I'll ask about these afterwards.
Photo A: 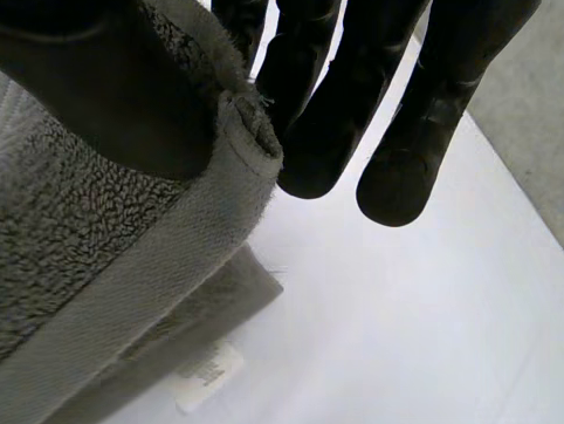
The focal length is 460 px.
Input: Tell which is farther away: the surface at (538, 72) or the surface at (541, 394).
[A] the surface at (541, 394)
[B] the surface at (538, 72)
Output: B
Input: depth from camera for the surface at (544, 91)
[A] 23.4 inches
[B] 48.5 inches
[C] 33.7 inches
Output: A
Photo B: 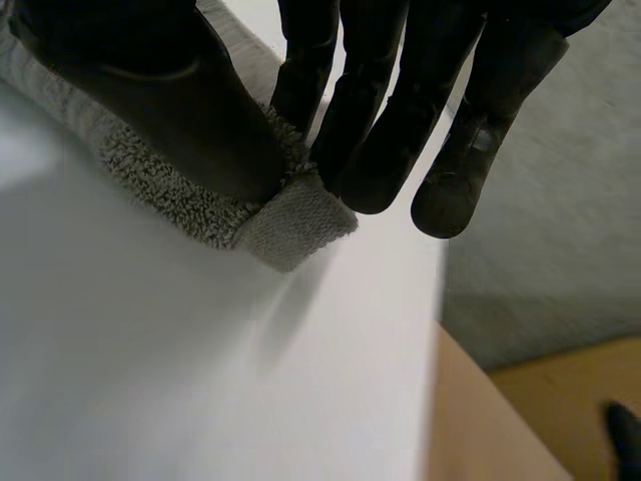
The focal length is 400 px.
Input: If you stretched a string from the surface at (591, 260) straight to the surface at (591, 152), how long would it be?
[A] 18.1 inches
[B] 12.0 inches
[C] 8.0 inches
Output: C
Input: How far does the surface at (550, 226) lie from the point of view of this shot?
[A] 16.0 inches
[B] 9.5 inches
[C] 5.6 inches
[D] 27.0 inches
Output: D
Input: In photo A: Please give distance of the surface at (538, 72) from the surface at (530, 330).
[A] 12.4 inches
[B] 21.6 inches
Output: A
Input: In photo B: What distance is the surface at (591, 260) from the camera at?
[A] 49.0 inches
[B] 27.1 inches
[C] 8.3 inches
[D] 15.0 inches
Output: B
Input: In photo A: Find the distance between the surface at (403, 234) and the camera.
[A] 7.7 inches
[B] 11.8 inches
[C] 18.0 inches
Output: C
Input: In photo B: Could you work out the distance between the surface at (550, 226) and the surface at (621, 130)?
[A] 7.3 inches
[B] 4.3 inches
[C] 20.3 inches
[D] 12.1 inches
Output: A
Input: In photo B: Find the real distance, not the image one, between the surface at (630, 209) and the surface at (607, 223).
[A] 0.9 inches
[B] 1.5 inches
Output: B
